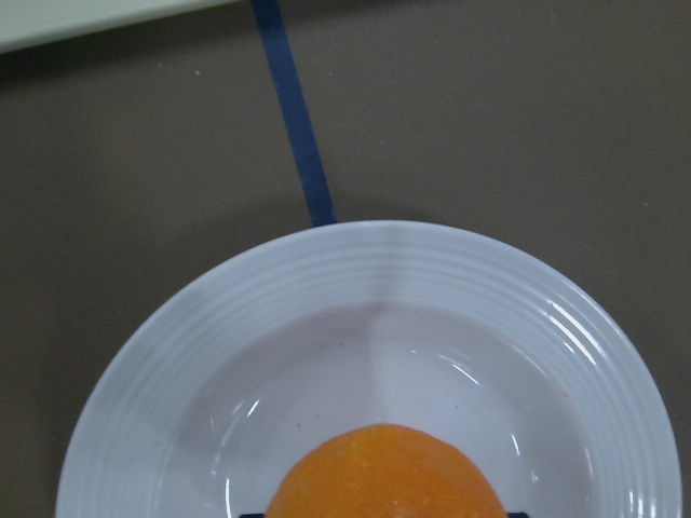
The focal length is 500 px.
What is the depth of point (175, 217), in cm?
20.2
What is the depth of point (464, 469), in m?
0.155
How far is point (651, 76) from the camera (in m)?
0.213
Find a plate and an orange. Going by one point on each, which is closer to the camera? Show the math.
Plate: pixel (332, 329), depth: about 18.9 cm
Orange: pixel (378, 469), depth: about 13.9 cm
Compare the depths: 13.9 < 18.9
Closer to the camera: orange
